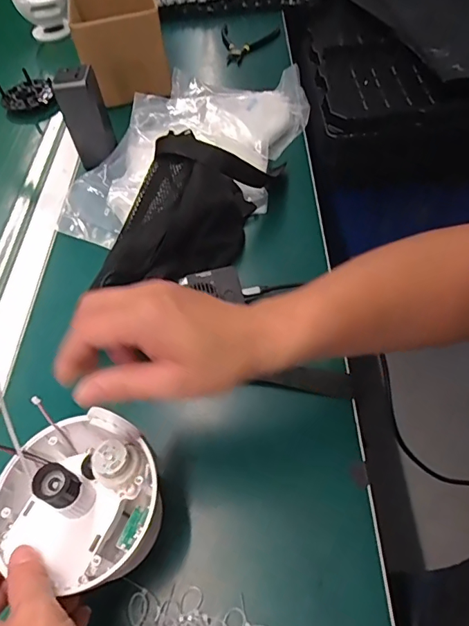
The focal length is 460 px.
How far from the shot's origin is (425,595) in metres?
0.449

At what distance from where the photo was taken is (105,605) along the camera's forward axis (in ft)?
1.129

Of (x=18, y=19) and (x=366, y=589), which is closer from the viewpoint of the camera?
(x=366, y=589)

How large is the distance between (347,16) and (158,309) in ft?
2.764

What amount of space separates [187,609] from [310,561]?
98mm

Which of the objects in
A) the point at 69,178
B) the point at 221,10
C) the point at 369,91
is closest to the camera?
the point at 69,178

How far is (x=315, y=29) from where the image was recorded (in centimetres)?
86.3

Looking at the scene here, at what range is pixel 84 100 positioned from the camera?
0.576 m

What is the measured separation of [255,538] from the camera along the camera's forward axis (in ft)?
1.204

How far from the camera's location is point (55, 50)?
94.9cm

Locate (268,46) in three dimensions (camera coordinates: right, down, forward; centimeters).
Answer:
(5.9, -46.8, 80.2)

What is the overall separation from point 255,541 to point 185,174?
36.9 cm

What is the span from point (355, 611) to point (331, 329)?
20.3cm

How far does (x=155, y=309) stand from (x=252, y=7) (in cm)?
84.7

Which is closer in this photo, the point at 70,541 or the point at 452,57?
the point at 70,541

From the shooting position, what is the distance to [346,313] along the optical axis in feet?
1.041

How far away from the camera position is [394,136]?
2.366 ft

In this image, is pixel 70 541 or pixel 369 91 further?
pixel 369 91

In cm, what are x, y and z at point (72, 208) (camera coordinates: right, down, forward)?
(-21.0, -13.6, 59.2)

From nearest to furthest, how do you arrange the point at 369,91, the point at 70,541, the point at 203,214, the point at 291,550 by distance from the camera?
the point at 70,541, the point at 291,550, the point at 203,214, the point at 369,91

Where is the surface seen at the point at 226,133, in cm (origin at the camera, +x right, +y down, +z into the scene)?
(-1.1, -25.1, 63.8)

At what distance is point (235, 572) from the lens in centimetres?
35.1

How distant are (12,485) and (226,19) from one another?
0.896 metres
